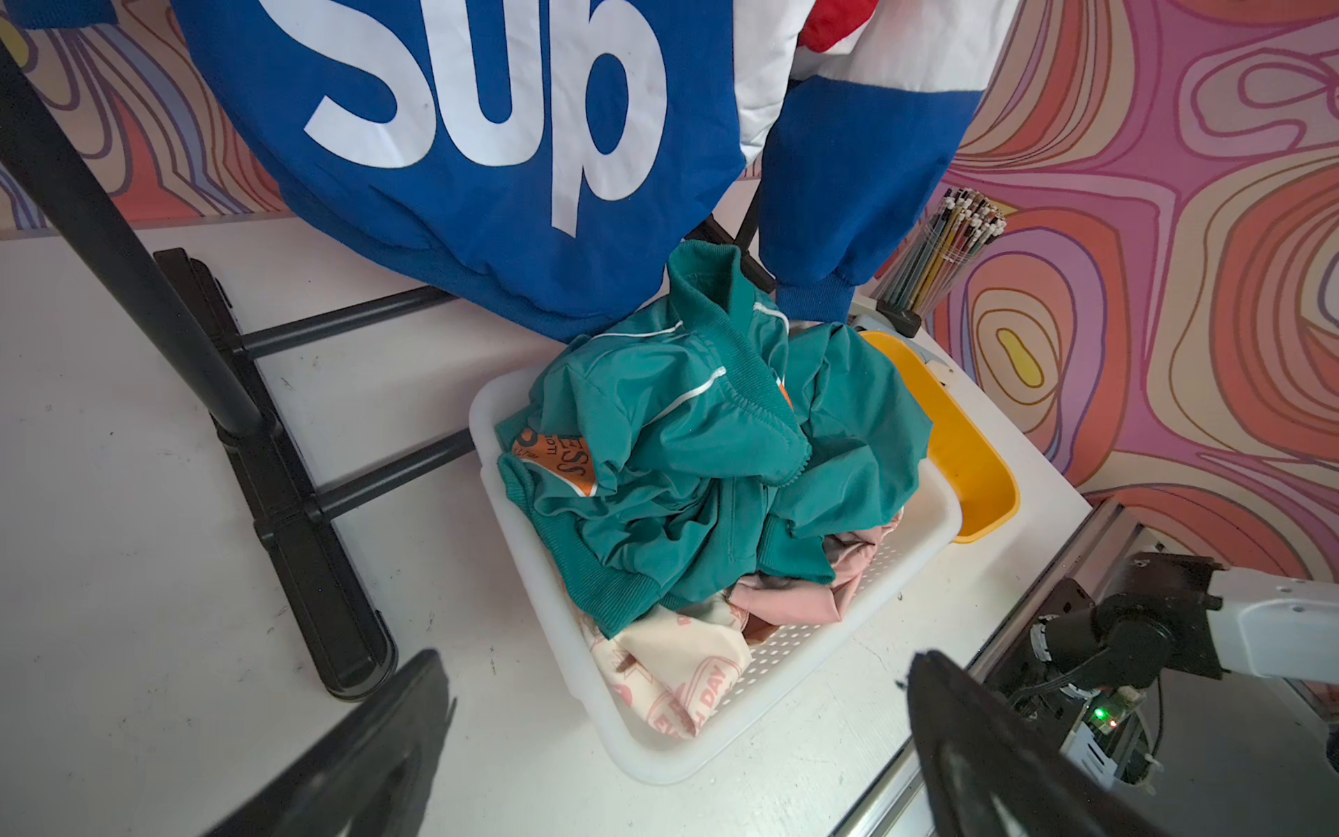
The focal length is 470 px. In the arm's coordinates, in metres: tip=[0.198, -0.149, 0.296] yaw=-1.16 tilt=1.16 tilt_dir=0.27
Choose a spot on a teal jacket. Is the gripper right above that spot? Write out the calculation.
Teal jacket: at (704, 443)
Where the gripper would land: (539, 767)
Gap right in the image ≈ 0.056 m
Gap up in the image ≈ 0.138 m
Image right, in the arm's axes = (cos(yaw), sin(yaw)) = (cos(-1.16), sin(-1.16)) = (0.399, -0.917)
Image up, in the arm's axes = (-sin(yaw), cos(yaw)) = (0.917, 0.399)
Move = gap right · image right + gap up · image up = 0.056 · (0.399, -0.917) + 0.138 · (0.917, 0.399) = (0.149, 0.004) m
New position = tip + move = (0.198, -0.149) + (0.149, 0.004) = (0.347, -0.145) m
Length of the move = √(0.149² + 0.004²) = 0.149 m
Lined up (within 0.02 m)? 0.149 ≥ 0.02, so no
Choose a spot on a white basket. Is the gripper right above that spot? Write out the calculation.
White basket: at (657, 759)
Where the gripper would land: (539, 767)
Gap right in the image ≈ 0.050 m
Gap up in the image ≈ -0.002 m
Image right, in the arm's axes = (cos(yaw), sin(yaw)) = (cos(-1.16), sin(-1.16)) = (0.399, -0.917)
Image up, in the arm's axes = (-sin(yaw), cos(yaw)) = (0.917, 0.399)
Move = gap right · image right + gap up · image up = 0.050 · (0.399, -0.917) + (-0.002) · (0.917, 0.399) = (0.018, -0.047) m
New position = tip + move = (0.198, -0.149) + (0.018, -0.047) = (0.216, -0.196) m
Length of the move = √(0.018² + (-0.047)²) = 0.050 m
Lined up (within 0.02 m)? 0.050 ≥ 0.02, so no
